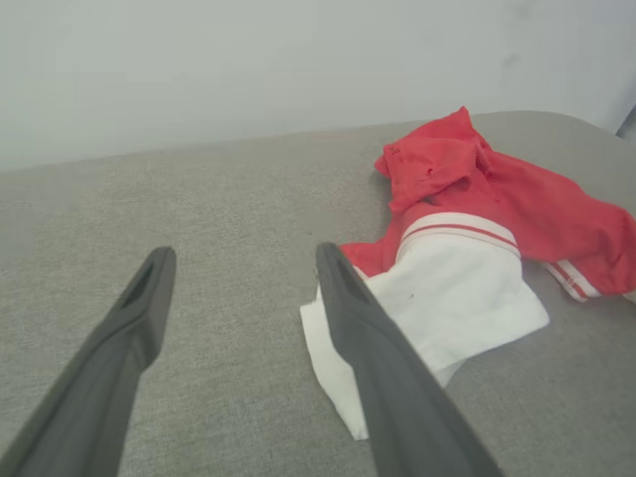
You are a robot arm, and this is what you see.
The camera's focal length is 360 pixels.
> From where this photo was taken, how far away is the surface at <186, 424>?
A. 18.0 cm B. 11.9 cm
A
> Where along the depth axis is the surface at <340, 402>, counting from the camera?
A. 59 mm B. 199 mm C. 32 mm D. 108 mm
B
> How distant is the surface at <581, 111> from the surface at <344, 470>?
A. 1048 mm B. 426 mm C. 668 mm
A
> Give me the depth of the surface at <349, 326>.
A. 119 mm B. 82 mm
B
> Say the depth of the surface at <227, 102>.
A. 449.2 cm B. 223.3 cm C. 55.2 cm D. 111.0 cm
C
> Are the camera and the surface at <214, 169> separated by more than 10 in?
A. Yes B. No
A
